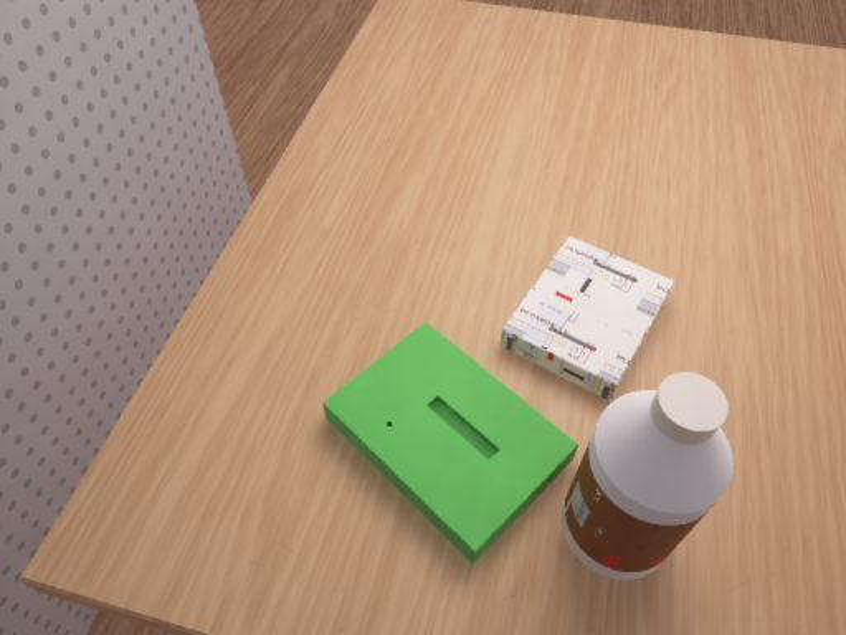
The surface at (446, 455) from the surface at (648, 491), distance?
0.142 meters
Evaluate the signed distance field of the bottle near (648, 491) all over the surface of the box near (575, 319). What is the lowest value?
0.055 meters
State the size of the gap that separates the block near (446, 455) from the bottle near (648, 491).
0.012 meters
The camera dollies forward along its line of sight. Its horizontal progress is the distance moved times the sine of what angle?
38°
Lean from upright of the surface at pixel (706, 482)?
34°
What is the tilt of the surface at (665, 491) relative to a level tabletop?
56°
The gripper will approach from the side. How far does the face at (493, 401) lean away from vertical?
90°
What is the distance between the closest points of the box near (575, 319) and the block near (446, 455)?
0.035 meters
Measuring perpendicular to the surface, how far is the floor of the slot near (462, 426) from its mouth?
0.007 meters
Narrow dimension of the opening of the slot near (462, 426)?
0.011 meters
